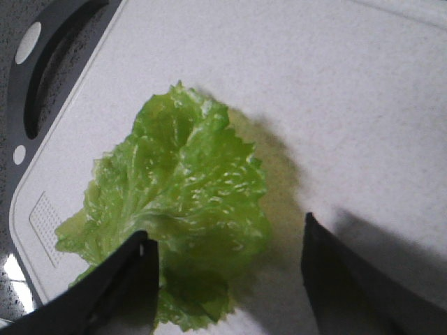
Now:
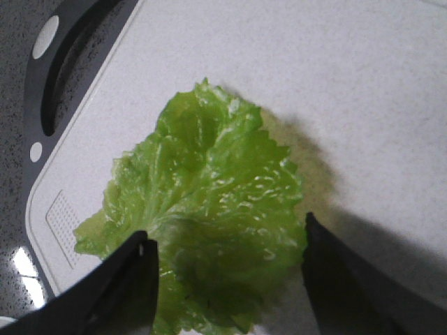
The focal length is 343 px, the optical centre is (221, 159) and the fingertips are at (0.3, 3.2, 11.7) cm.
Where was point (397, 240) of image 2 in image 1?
[356, 229]
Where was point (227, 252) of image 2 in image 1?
[198, 244]
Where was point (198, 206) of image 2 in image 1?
[172, 203]
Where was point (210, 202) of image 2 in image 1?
[184, 198]
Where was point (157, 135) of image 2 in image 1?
[134, 136]
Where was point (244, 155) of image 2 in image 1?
[212, 152]
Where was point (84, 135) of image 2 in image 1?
[66, 138]
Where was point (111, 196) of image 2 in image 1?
[92, 196]
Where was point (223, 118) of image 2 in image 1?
[197, 119]
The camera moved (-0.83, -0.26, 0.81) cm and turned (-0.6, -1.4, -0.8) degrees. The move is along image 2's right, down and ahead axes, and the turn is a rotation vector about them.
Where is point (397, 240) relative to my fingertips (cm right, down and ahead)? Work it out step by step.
Match in image 1: (356, 229)
Lens distortion: small
Without the rotation = (356, 229) rotated by (0.6, 1.4, 0.8) degrees = (364, 228)
Disparity in x = 364 - 397 = -33 px
Pixels from centre = 364 - 221 = 143 px
Depth = (focal length * move right - pixels from centre * move ahead) / disparity = (343 * (-0.83) - 143 * 0.81) / (-33) = (-284.69 - 115.83) / (-33) = -400.52 / (-33) = 12.1 cm
Right of the camera = (x - centre x) * depth / focal length = (397 - 221) * 12.1 / 343 = 6.2 cm
Down from the camera = (y - centre y) * depth / focal length = (240 - 159) * 12.1 / 343 = 2.9 cm
From the fingertips = (right, down, depth) - fingertips = (6.2, 2.9, 12.1) - (0.3, 3.2, 11.7) = (5.9, -0.3, 0.4) cm
Between the fingers? no
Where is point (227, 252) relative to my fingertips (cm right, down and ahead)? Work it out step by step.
Match in image 1: (198, 244)
Lens distortion: small
Without the rotation = (198, 244) rotated by (0.6, 1.4, 0.8) degrees = (205, 240)
Disparity in x = 205 - 227 = -22 px
Pixels from centre = 205 - 221 = -16 px
Depth = (focal length * move right - pixels from centre * move ahead) / disparity = (343 * (-0.83) - (-16) * 0.81) / (-22) = (-284.69 - (-12.96)) / (-22) = -271.73 / (-22) = 12.4 cm
Right of the camera = (x - centre x) * depth / focal length = (227 - 221) * 12.4 / 343 = 0.2 cm
Down from the camera = (y - centre y) * depth / focal length = (252 - 159) * 12.4 / 343 = 3.4 cm
From the fingertips = (right, down, depth) - fingertips = (0.2, 3.4, 12.4) - (0.3, 3.2, 11.7) = (-0.1, 0.2, 0.7) cm
Between the fingers? maybe
